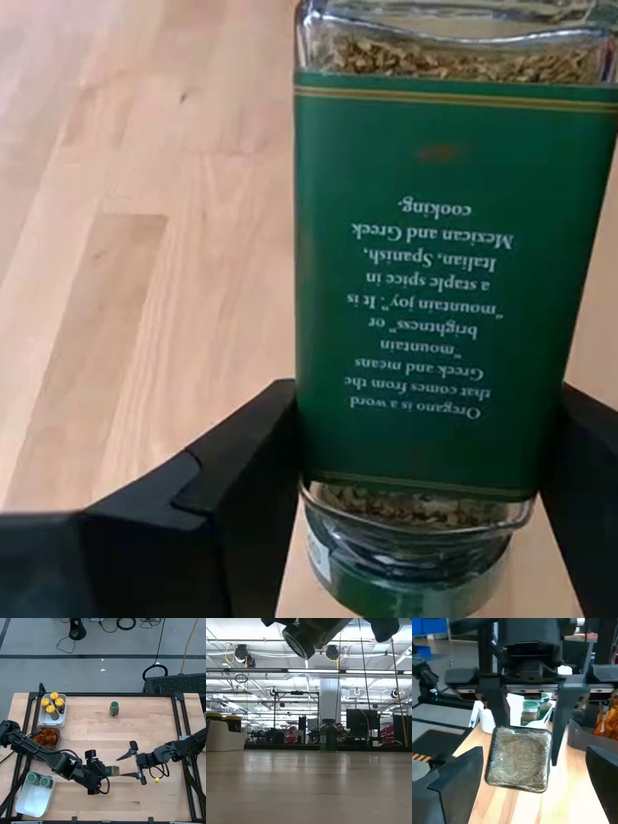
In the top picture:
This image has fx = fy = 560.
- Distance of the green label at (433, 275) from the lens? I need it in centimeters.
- 7 cm
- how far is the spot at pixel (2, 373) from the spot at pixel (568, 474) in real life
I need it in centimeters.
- 33 cm
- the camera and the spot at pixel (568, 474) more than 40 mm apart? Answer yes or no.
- yes
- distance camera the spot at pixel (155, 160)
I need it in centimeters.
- 37 cm
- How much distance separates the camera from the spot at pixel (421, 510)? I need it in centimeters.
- 9 cm
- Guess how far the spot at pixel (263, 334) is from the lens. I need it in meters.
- 0.31 m
